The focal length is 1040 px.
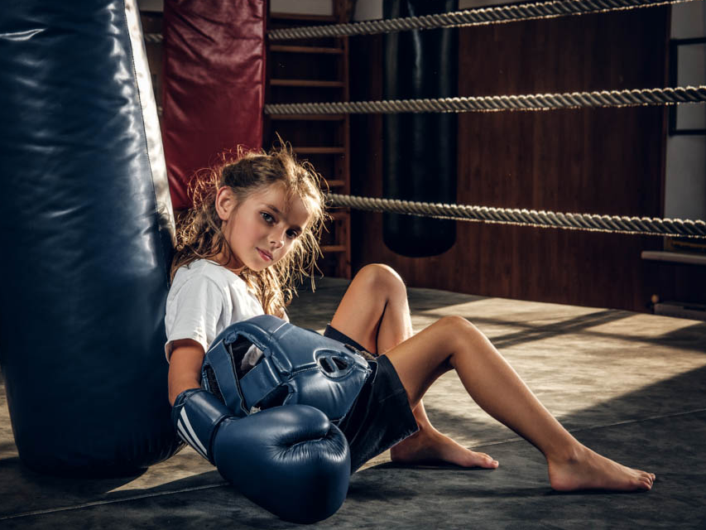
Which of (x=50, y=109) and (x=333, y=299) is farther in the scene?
(x=333, y=299)

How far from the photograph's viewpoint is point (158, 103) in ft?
19.1

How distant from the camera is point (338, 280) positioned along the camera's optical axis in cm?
433

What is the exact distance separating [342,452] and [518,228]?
3.65 m

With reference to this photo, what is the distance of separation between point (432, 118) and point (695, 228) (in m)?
1.32

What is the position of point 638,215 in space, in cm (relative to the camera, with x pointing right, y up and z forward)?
(117, 20, 431)

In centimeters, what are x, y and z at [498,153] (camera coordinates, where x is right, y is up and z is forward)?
(68, 52, 490)

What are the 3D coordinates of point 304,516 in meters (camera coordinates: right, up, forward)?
(-0.06, -0.32, 1.31)

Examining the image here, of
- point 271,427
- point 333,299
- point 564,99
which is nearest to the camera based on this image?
point 271,427

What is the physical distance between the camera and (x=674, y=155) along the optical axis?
13.9 ft

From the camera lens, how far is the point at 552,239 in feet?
15.5

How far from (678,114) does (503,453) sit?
2.81m

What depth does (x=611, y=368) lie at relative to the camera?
97.5 inches

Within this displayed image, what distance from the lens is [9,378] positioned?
64.8 inches

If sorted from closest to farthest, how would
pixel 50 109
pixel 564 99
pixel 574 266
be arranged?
pixel 50 109
pixel 564 99
pixel 574 266

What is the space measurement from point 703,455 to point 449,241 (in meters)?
1.81

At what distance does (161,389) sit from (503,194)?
345 centimetres

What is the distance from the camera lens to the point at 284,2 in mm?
5488

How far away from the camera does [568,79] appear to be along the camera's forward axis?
4564 millimetres

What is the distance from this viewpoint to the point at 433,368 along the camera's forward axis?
1.60m

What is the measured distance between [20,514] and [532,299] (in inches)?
145

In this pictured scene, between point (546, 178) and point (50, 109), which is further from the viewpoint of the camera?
point (546, 178)

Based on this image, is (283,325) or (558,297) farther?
(558,297)
